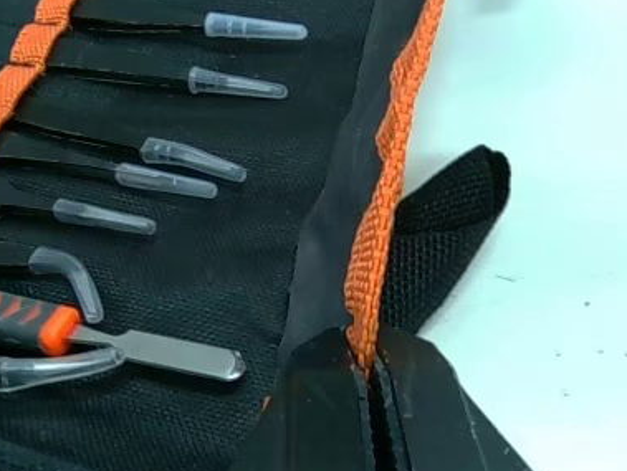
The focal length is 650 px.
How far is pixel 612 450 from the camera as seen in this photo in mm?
116

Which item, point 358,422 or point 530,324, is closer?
point 358,422

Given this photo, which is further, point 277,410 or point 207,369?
point 207,369

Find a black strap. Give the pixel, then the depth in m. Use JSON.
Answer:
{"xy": [449, 207], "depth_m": 0.131}

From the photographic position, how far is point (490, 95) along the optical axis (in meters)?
0.174

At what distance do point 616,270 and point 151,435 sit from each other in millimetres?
100

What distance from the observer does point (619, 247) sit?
0.141 m

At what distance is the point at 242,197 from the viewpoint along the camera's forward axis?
0.143m

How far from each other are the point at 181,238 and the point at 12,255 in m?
0.035

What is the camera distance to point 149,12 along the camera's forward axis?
18.5 cm

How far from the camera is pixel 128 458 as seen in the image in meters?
0.102

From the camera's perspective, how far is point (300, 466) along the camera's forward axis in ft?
0.204

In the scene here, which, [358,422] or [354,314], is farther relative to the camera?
[354,314]

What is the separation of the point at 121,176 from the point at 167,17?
59 mm

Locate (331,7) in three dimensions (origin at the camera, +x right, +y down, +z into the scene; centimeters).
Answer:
(0.5, -6.3, 18.4)

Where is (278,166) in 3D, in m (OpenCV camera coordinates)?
(-0.008, -0.015, 0.148)

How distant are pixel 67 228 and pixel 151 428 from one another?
55 mm

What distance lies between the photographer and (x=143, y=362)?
115 mm
